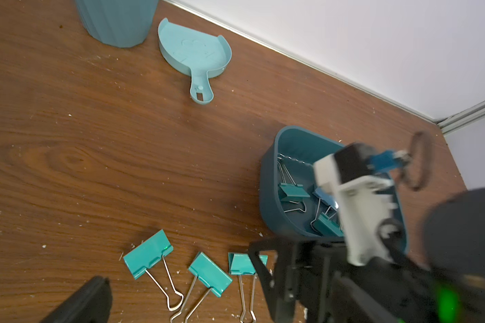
> is the light-teal dustpan at 197,53 down or up from the teal binder clip at 142,258 in the frame
A: up
B: down
A
> Which side should the gripper move toward to increase its distance from the teal binder clip at 142,258?
A: left
B: right
B
> With the gripper held still, would the light-teal dustpan at 197,53 need to move right to line up with it?
A: No
B: Yes
B
> How does the teal binder clip at 142,258 compare with the light-teal dustpan at 197,53 in distance from the camera? Pick farther or closer.
A: farther
B: closer
B
